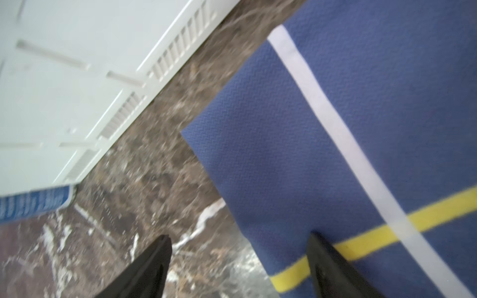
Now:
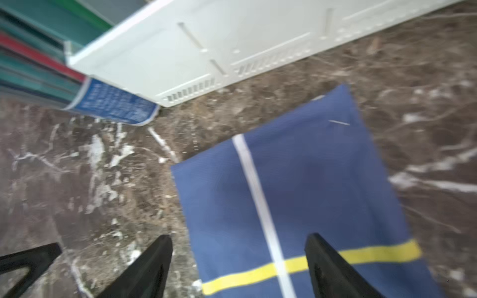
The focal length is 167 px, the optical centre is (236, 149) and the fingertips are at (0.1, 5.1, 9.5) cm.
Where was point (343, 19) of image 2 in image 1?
[137, 70]
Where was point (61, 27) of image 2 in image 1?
out of view
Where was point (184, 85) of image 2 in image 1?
[68, 164]
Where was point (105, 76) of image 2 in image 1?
out of view
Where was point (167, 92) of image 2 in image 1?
[60, 175]
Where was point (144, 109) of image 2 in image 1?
[53, 196]
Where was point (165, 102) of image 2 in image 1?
[71, 180]
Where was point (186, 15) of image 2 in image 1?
out of view
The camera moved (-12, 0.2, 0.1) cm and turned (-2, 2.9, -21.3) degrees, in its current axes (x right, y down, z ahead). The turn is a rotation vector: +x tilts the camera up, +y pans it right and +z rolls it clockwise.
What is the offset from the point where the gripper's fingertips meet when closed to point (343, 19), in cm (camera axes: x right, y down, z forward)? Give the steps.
Same point in image 1: (137, 70)
Lens distortion: small
With the camera's turn undone = (137, 70) rotated by (2, -2.9, 21.3) degrees = (162, 27)
Disparity in x = 162 - 343 = -181 px
Pixels from centre = 162 - 236 = -74 px
Depth = (focal length * move right - pixels from centre * move ahead) / disparity = (167 * (-12) - (-74) * 0.1) / (-181) = (-2004 - (-7.4)) / (-181) = -1996.6 / (-181) = 11.0 cm
Right of the camera: about 7.1 cm
Down from the camera: about -8.0 cm
From the fingertips = (right, down, depth) - fingertips = (7.1, -8.0, 11.0) - (0.1, 5.1, 9.5) = (7.0, -13.1, 1.5) cm
Is that point where the fingertips would close? no
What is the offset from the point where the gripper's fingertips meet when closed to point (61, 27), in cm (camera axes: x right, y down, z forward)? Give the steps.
Same point in image 1: out of view, so can't triangulate
Estimated depth: about 9.4 cm
Right of the camera: about -9.9 cm
Down from the camera: about -6.4 cm
From the fingertips = (right, down, depth) - fingertips = (-9.9, -6.4, 9.4) - (0.1, 5.1, 9.5) = (-10.0, -11.5, -0.1) cm
Is that point where the fingertips would close? no
